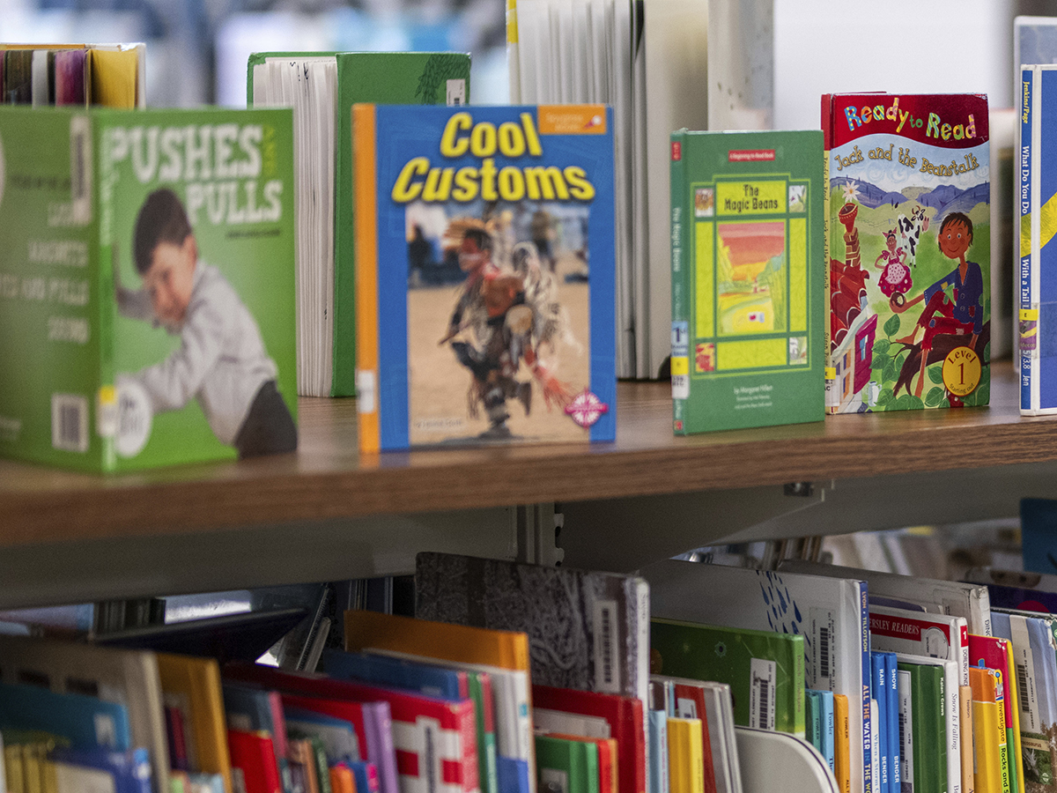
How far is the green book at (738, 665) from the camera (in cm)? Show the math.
Edges: (651, 667), (804, 684)
True span ≈ 11.2 cm
Span in pixels = √((804 − 651)² + (684 − 667)²) = 154 px
Focal length ≈ 5950 px
Depth = focal length × true span ÷ span in pixels = 5950 × 11.2 ÷ 154 = 432.7 cm
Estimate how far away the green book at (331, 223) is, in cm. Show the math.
Edges: (351, 52), (351, 396)
True span ≈ 25.4 cm
Span in pixels = 396 − 52 = 344 px
Depth = focal length × true span ÷ span in pixels = 5950 × 25.4 ÷ 344 = 439.3 cm
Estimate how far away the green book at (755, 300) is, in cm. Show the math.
Edges: (744, 132), (742, 429)
True span ≈ 21.2 cm
Span in pixels = √((744 − 742)² + (429 − 132)²) = 297 px
Depth = focal length × true span ÷ span in pixels = 5950 × 21.2 ÷ 297 = 424.7 cm
